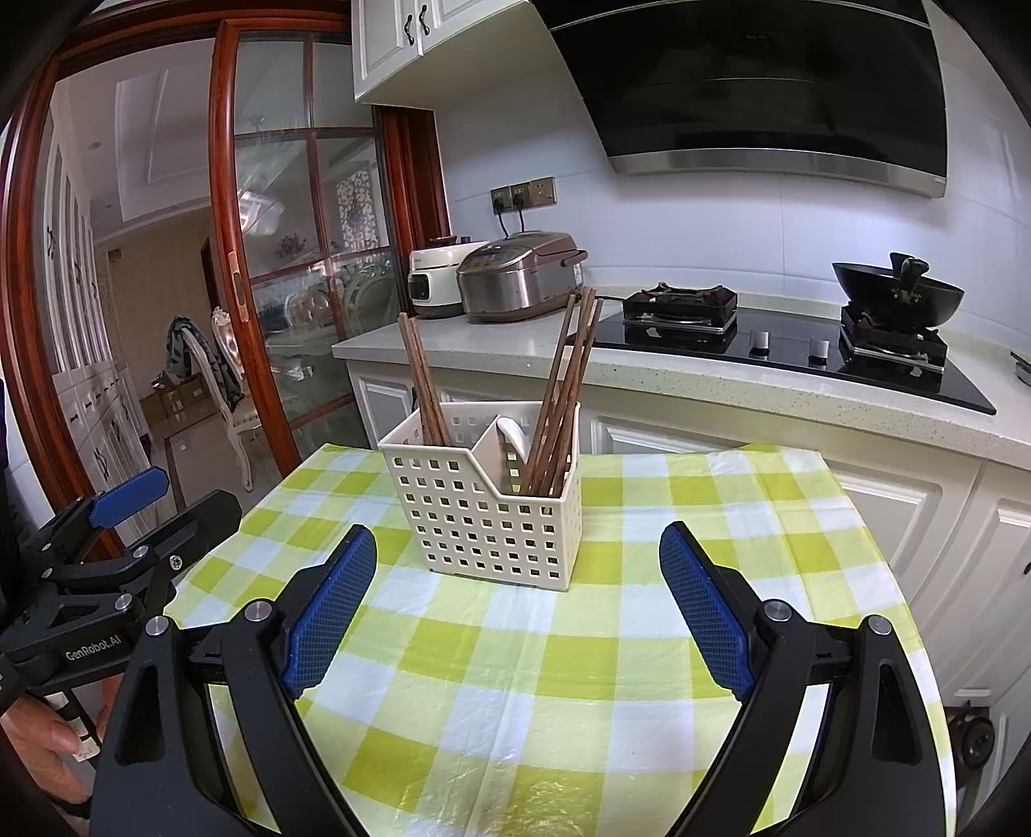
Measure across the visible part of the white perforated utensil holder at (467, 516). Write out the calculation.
Physical span ≈ 16.1 cm
Edges: (480, 402), (480, 577)
Span in the image = 577 − 402 = 175 px
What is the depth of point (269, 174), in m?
0.900
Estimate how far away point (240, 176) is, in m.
0.822
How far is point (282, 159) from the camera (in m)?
0.919
